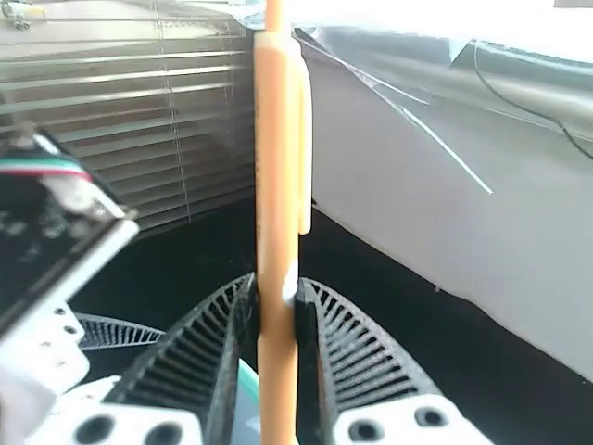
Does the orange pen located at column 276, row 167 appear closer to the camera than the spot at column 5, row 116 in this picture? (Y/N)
Y
